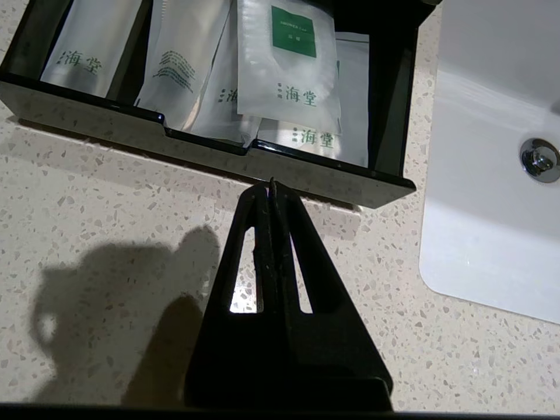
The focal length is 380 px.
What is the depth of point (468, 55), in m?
0.418
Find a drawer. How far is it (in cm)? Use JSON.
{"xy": [56, 107], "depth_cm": 18.3}
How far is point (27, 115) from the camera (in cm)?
20.1
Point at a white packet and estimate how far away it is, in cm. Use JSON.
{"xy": [94, 32], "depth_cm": 21.0}
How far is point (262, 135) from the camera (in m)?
0.218
